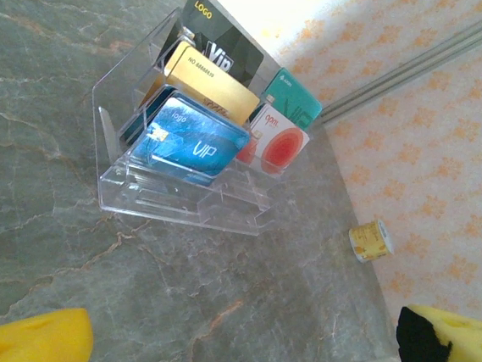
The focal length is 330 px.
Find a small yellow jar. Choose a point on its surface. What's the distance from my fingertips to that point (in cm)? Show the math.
Where the fingertips would meet: pixel (242, 323), depth ≈ 9.4 cm
Small yellow jar: pixel (369, 240), depth ≈ 64.7 cm
Forward = object depth - fingertip depth = 64.7 - 9.4 = 55.3 cm
Right of the fingertips ≈ 25.5 cm
Down from the fingertips ≈ 4.4 cm
Total distance = √(forward² + right² + down²) = √(55.3² + 25.5² + 4.4²) = 61.1 cm
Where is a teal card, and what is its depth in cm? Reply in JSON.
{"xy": [298, 92], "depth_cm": 31.2}
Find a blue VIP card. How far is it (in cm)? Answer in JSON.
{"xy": [186, 144], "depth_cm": 24.3}
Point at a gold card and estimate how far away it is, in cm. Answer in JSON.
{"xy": [213, 84], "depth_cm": 23.8}
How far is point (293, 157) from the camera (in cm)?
35.3
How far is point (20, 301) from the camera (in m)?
0.17
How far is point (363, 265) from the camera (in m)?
0.68
